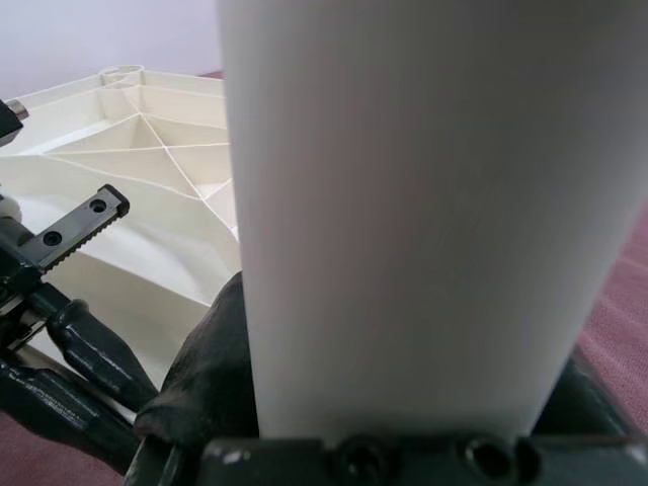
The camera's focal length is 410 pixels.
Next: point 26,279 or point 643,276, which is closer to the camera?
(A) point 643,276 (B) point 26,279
(B)
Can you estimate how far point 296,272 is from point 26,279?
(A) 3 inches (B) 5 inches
(B)
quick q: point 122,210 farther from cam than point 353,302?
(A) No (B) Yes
(B)
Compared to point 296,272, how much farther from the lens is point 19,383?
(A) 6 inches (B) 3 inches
(B)
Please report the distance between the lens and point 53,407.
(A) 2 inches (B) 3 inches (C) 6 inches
(C)
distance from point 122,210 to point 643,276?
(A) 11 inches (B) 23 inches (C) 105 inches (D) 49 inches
(A)
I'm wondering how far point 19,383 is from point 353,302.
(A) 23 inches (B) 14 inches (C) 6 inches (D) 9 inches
(C)
